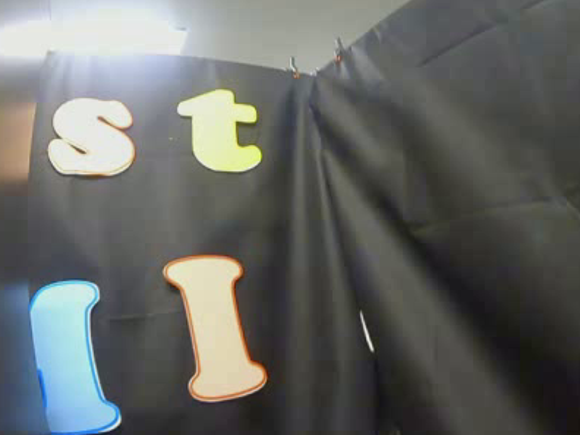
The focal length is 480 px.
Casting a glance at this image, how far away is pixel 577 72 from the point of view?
0.607m

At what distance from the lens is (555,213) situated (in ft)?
2.004

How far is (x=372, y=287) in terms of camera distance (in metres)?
0.941

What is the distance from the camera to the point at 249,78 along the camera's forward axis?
51.40 inches

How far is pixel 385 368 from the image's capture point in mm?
886

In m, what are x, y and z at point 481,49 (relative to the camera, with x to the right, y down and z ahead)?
(0.351, -0.381, 0.794)

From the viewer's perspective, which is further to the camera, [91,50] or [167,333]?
[91,50]

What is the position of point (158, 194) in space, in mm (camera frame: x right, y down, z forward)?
(-278, -62, 971)

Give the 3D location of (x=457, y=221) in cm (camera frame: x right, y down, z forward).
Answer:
(28.6, 0.3, 76.7)

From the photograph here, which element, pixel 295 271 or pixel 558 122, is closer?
pixel 558 122

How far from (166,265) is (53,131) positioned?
0.419m

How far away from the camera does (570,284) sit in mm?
564

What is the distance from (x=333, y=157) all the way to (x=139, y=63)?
58.8 centimetres

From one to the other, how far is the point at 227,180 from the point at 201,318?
0.379m

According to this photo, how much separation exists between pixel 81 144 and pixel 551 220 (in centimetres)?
90.2

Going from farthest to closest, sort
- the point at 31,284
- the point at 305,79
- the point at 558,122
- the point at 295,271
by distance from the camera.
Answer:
the point at 305,79 > the point at 295,271 > the point at 31,284 > the point at 558,122

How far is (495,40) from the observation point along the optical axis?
30.06 inches

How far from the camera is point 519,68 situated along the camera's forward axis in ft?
2.333

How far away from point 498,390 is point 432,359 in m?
0.152

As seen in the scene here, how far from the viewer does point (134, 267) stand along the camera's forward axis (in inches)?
33.66

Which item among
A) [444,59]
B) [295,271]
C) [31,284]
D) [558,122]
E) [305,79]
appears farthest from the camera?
[305,79]

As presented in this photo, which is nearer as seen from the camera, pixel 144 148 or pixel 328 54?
pixel 144 148

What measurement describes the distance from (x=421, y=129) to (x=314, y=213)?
363 mm
